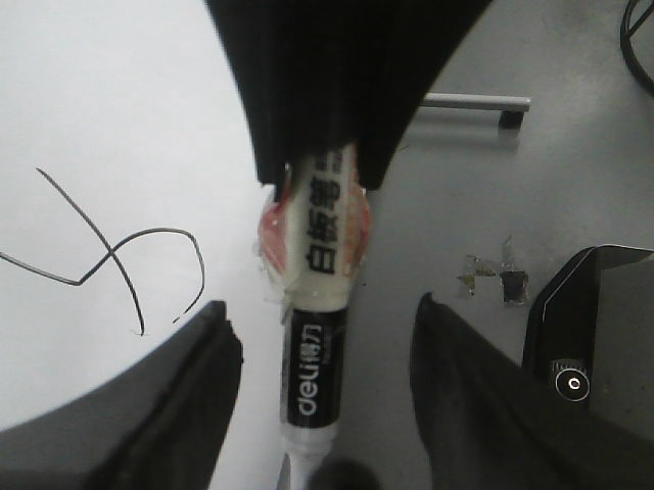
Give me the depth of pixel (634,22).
1273 millimeters
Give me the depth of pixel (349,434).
1040 millimeters
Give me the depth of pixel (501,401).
74 millimeters
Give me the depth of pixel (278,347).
397 millimeters
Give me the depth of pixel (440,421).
97 millimeters
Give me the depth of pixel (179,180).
350 millimeters
